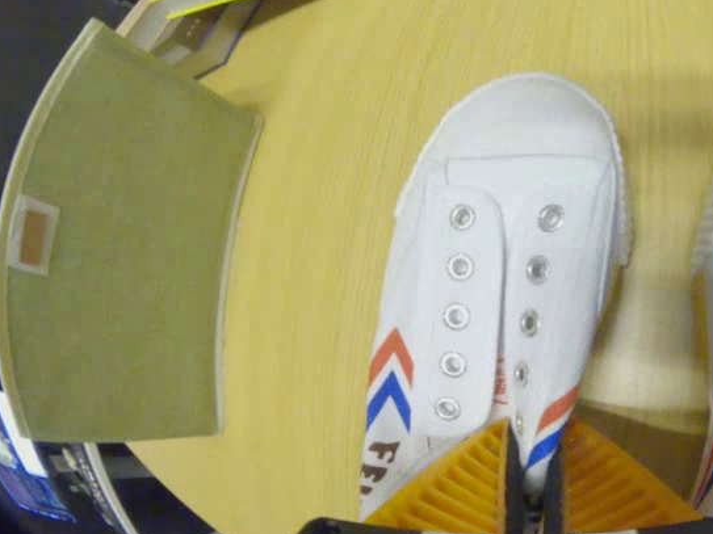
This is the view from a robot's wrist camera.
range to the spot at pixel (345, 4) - 281 millimeters.
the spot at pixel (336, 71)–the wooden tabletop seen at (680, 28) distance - 208 millimeters.
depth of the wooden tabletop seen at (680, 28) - 123 millimeters.
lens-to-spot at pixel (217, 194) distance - 282 millimeters.
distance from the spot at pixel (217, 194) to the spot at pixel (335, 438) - 191 millimeters.
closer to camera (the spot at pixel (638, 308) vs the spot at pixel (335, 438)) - The spot at pixel (638, 308).
